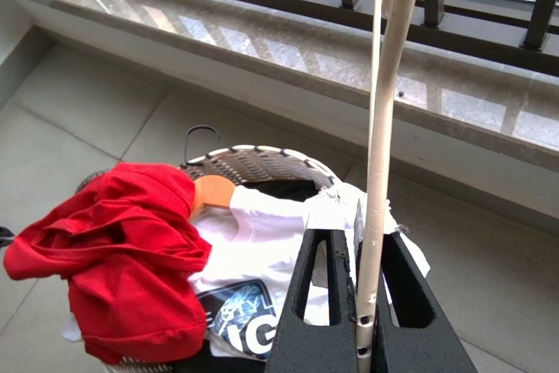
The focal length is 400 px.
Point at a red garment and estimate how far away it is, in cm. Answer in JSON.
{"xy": [117, 240], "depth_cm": 43.6}
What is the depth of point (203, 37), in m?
0.701
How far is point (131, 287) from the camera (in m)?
0.406
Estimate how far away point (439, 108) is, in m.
0.526
